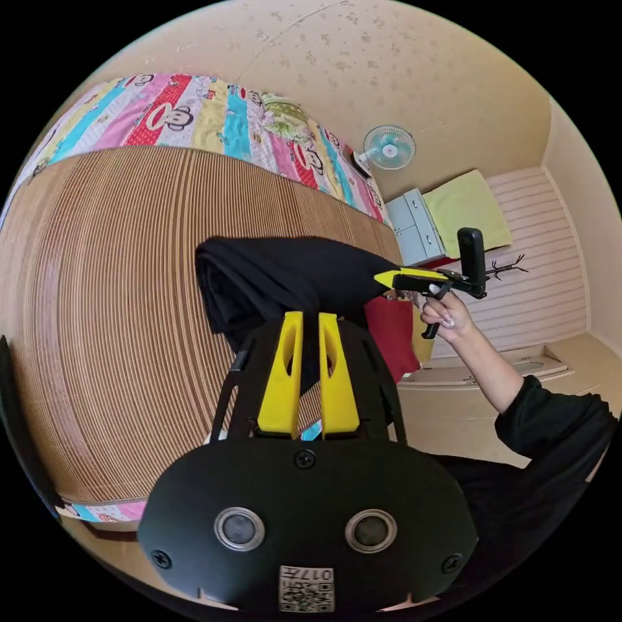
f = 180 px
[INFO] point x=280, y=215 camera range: 42.9 cm.
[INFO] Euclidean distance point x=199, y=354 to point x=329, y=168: 89.6 cm.
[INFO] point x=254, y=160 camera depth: 39.7 cm.
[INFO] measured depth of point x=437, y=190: 140.4 cm.
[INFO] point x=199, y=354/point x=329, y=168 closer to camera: Point x=199, y=354.
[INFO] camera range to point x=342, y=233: 61.8 cm.
